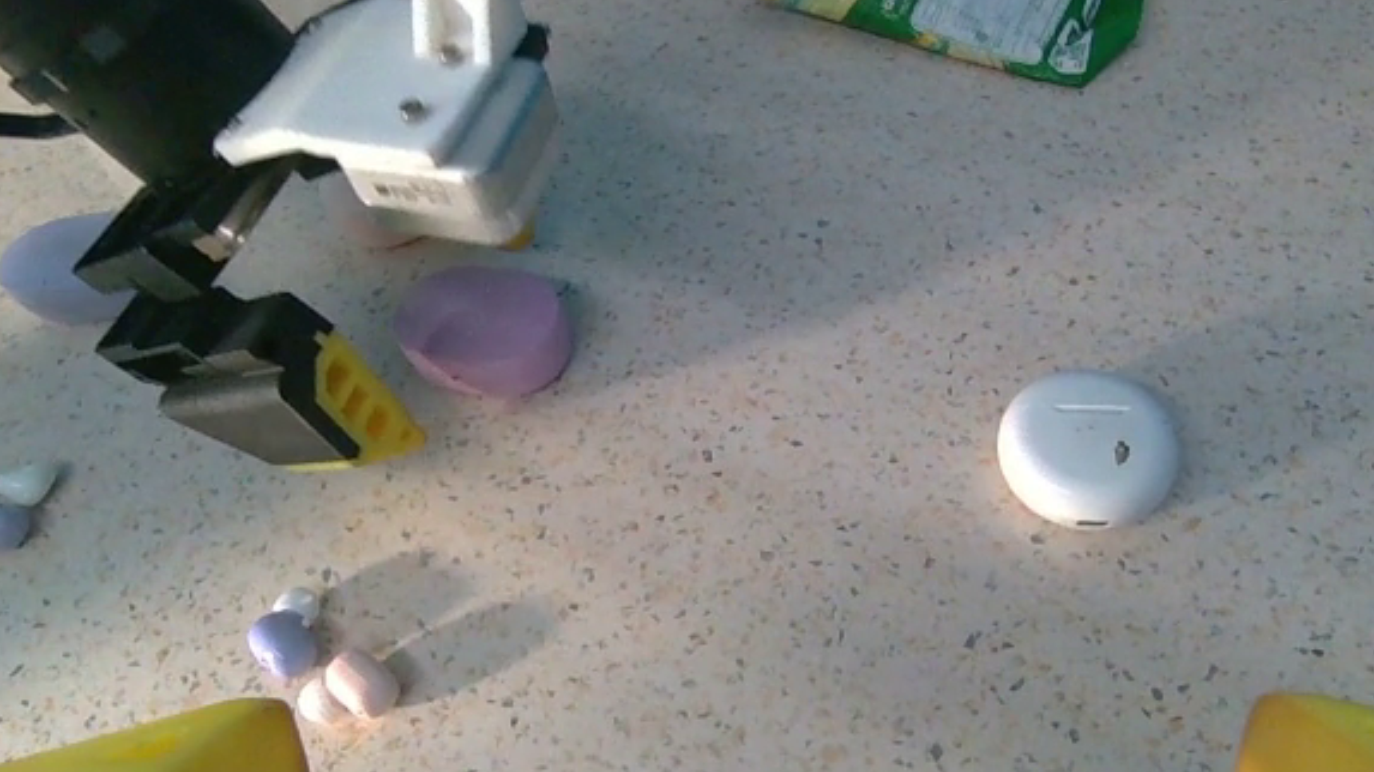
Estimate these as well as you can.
<question>What's the white charging case's width?
A. 1.9 in
B. 1.1 in
C. 3.3 in</question>
<answer>A</answer>
<question>What's the distance from my viewpoint to the white charging case?
A. 4.8 in
B. 10.2 in</question>
<answer>B</answer>
